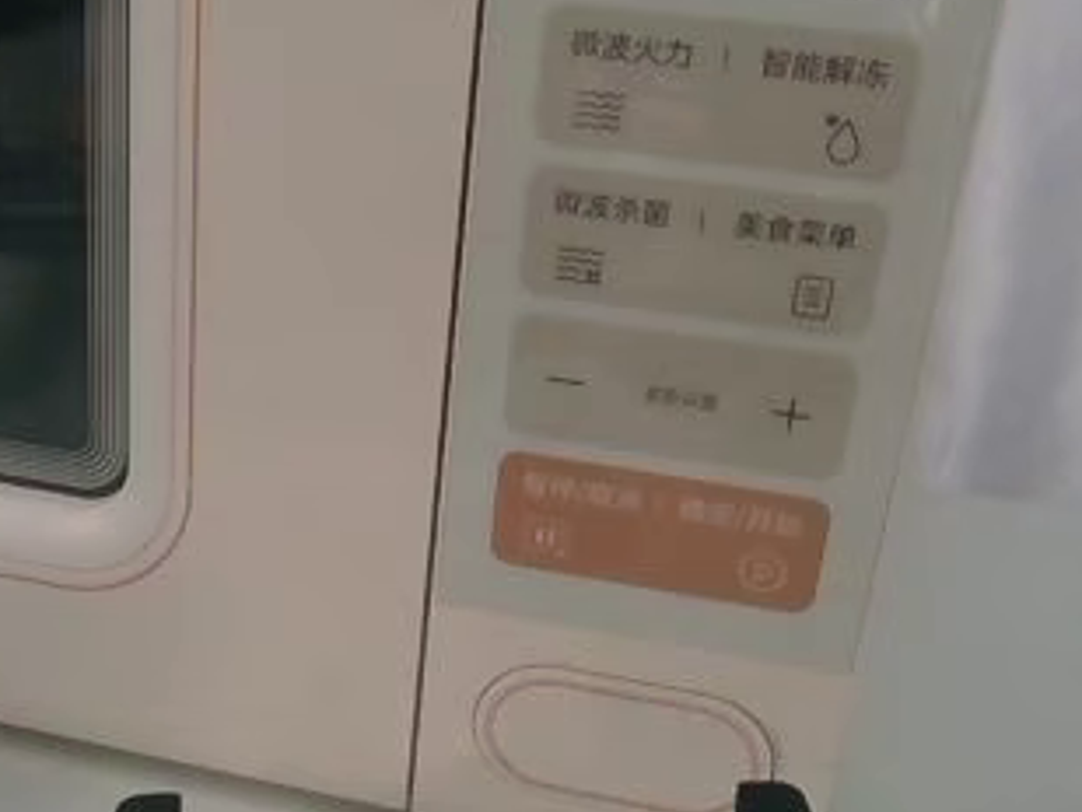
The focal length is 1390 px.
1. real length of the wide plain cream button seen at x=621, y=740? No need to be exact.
6 cm
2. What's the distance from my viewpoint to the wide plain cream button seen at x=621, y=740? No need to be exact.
26 cm
